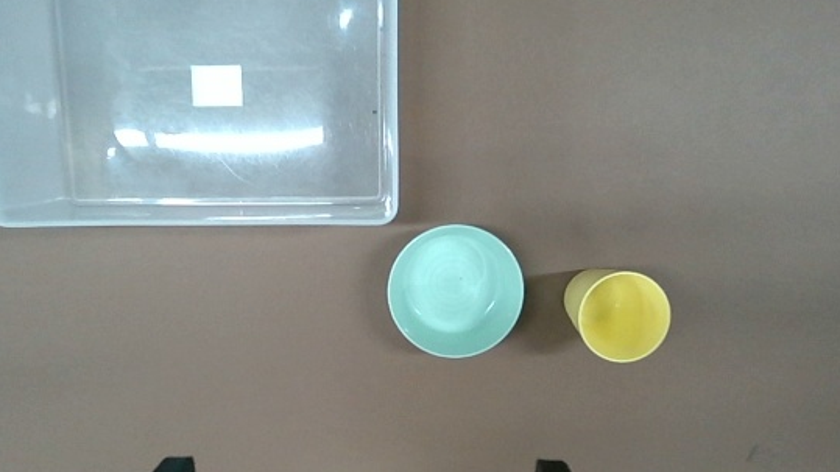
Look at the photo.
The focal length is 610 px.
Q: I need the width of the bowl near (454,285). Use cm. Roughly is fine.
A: I'd estimate 12 cm.
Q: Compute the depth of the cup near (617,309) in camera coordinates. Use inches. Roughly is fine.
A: Roughly 22 in.
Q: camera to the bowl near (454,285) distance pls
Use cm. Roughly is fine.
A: I'd estimate 57 cm.
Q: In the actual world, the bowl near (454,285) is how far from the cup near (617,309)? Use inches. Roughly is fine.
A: roughly 6 in
